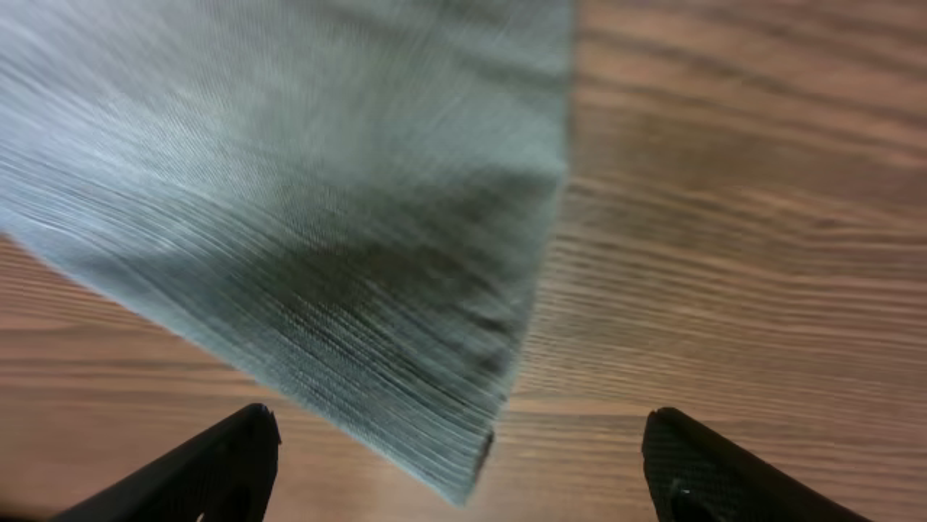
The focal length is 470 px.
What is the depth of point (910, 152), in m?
0.115
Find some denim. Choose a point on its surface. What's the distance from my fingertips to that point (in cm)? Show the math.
Where the fingertips would meet: at (458, 431), depth ≈ 9.5 cm
Denim: at (284, 158), depth ≈ 13.0 cm
Forward = object depth - fingertip depth = 13.0 - 9.5 = 3.5 cm
Right of the fingertips ≈ -4.8 cm
Down from the fingertips ≈ -6.3 cm
Total distance = √(forward² + right² + down²) = √(3.5² + (-4.8)² + (-6.3)²) = 8.7 cm
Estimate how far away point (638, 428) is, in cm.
19.3
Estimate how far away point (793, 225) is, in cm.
12.9
